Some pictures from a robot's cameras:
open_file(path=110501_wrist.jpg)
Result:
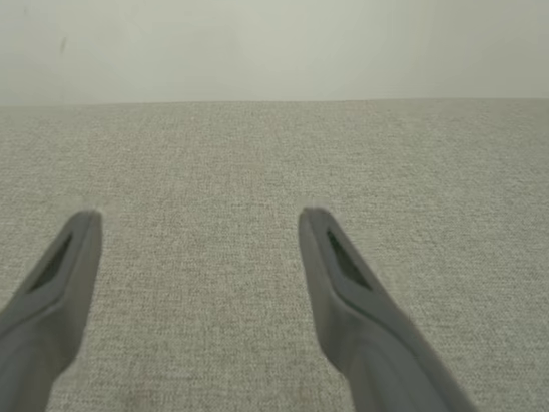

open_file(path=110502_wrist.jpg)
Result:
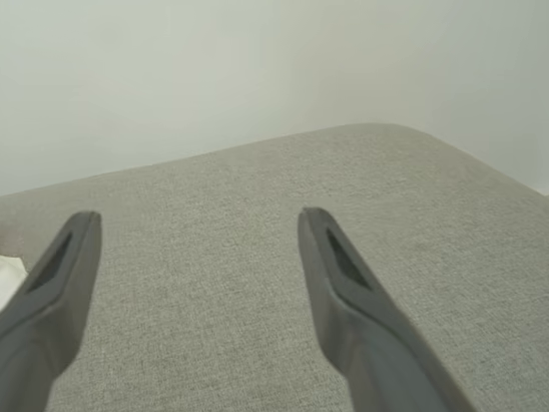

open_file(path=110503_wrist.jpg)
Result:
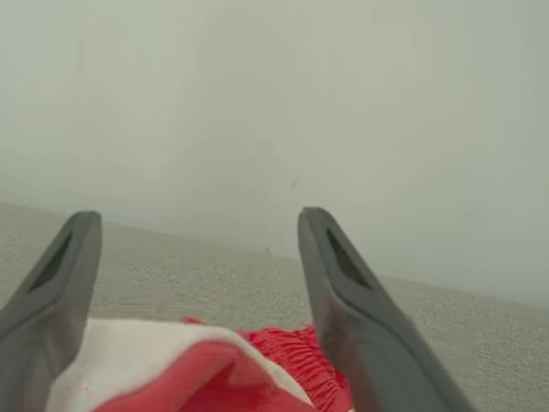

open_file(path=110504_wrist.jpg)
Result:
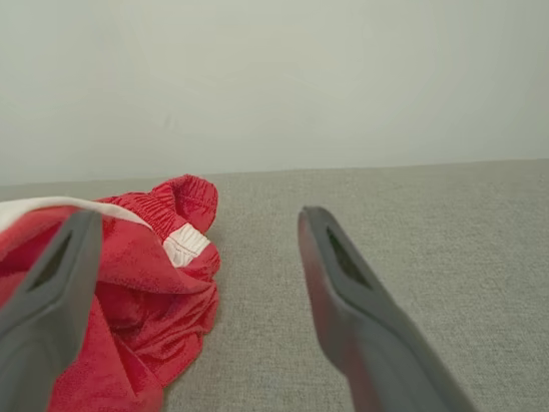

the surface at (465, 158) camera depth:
63 cm.
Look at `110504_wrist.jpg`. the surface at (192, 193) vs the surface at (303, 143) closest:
The surface at (192, 193).
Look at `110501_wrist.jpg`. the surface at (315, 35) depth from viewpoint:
52 cm.
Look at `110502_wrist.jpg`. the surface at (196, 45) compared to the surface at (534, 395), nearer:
The surface at (534, 395).
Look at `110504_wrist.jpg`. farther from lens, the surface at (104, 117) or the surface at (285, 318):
The surface at (104, 117).
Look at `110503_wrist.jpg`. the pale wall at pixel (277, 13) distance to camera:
50 cm.
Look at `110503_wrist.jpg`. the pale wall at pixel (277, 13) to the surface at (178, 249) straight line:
26 cm.
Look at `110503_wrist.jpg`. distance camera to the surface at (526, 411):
26 cm.
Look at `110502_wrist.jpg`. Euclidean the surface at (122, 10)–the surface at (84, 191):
26 cm.
